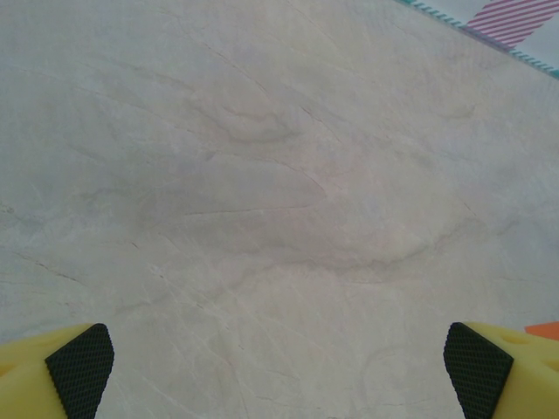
the surface at (367, 253) depth value (m): 0.288
the surface at (303, 395)–the surface at (316, 374) distance (m): 0.017
the surface at (188, 95) → the surface at (16, 318) length (m): 0.194
the surface at (90, 154) distance from lens (m): 0.240
camera depth of the surface at (16, 318) (m): 0.196
range to the surface at (303, 395) (m): 0.234
range the surface at (90, 154) to the surface at (367, 253) (m): 0.226
depth to the surface at (534, 257) (m): 0.353
